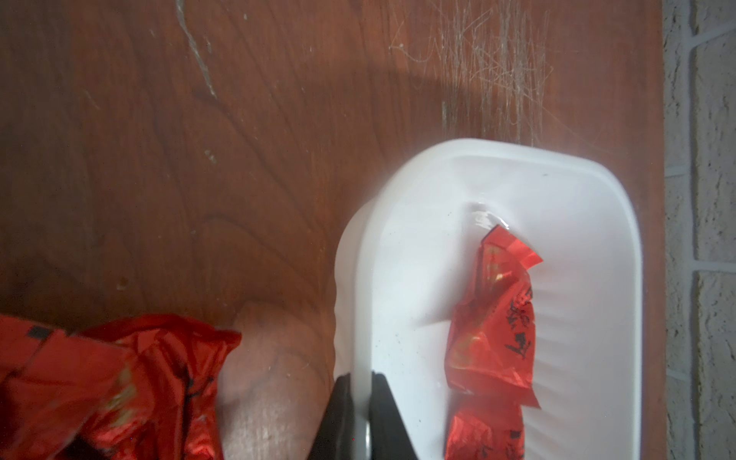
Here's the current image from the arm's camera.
The axial distance from the jaws to the shallow white plastic tub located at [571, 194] is 7.9 cm.
In the wrist camera image, the vertical offset of the shallow white plastic tub from the gripper's pointing line is 4.2 cm up.
